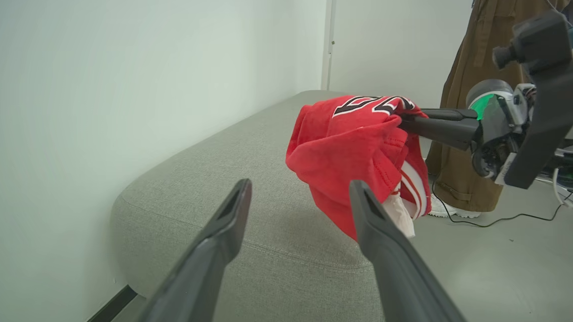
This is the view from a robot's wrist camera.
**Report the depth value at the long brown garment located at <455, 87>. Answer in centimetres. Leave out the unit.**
69.6

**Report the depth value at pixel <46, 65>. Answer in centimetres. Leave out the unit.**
38.8

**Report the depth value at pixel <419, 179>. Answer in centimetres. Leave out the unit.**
25.6

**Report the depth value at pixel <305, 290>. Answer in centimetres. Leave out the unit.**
33.7

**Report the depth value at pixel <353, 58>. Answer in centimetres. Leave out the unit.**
152.7

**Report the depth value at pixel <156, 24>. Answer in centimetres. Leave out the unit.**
54.9

